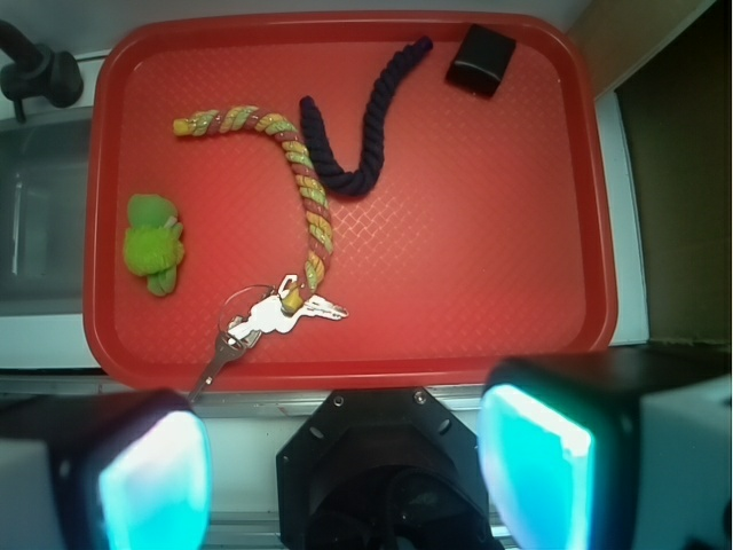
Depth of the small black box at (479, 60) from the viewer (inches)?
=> Around 11.9 in.
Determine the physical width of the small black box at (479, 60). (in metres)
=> Around 0.043 m.
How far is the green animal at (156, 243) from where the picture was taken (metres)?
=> Around 0.287 m.
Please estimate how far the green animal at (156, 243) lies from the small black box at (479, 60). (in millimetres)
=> Around 299 mm.
